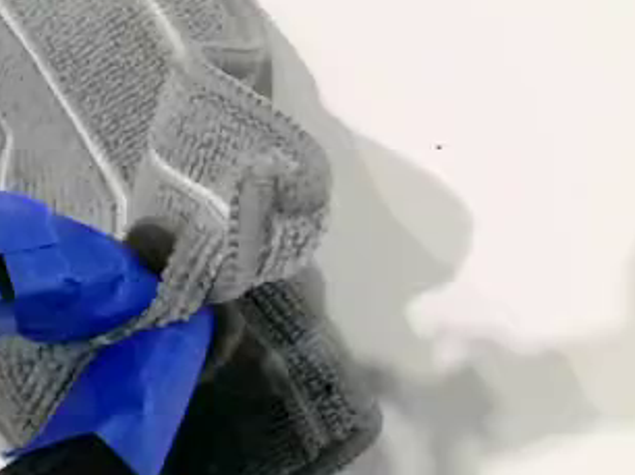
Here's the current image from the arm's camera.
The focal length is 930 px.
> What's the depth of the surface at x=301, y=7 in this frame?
The depth is 6.8 inches.
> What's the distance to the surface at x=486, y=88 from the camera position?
6.4 inches.
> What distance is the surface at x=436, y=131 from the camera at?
It's roughly 6.7 inches from the lens.
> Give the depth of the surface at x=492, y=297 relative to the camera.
Around 6.9 inches.
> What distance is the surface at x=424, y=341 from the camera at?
It's about 7.3 inches away.
